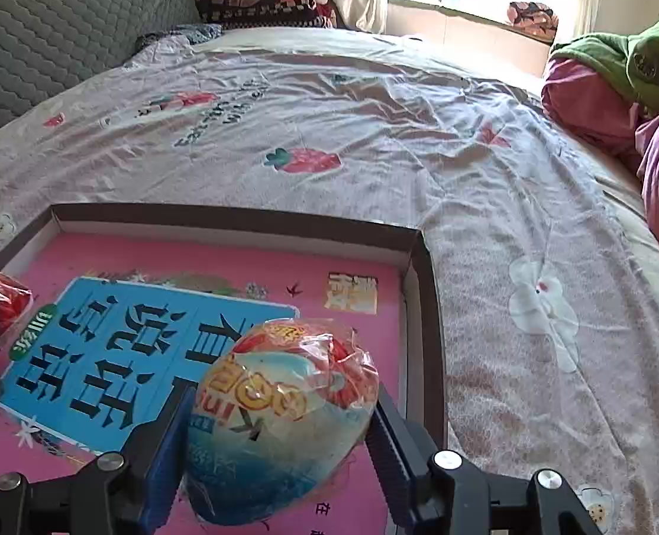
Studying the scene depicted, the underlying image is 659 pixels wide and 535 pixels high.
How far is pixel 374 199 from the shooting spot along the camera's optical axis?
1.029 feet

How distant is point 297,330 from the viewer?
100mm

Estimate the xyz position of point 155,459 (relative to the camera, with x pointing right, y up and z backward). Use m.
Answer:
(-0.038, -0.043, -0.066)

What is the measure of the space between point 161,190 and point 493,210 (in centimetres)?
30.9

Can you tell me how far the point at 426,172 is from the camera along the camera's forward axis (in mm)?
355

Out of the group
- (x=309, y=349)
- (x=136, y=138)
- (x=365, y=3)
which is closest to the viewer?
(x=309, y=349)

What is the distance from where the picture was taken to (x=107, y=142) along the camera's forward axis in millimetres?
374

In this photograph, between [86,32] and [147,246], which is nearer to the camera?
[147,246]

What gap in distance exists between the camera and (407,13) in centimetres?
209.0

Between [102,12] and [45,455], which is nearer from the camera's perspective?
[45,455]

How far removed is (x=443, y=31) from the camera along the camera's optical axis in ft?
6.987

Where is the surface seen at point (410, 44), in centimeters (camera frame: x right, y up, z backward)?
(33.0, 84.1, -116.6)

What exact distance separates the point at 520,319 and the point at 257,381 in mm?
194

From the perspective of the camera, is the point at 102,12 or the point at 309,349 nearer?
the point at 309,349

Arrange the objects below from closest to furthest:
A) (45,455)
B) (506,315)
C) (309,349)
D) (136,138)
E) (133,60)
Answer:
(309,349) → (45,455) → (506,315) → (136,138) → (133,60)

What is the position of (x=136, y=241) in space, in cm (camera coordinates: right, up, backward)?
(-14.4, 2.2, -24.5)

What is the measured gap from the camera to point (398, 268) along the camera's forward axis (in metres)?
0.234

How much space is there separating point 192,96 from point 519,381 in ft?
1.830

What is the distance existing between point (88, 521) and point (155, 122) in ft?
1.572

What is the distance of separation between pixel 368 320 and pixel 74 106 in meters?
0.641

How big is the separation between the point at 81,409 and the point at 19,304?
2.91 inches

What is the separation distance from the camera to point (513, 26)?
1967mm

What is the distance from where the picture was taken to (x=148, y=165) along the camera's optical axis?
341mm
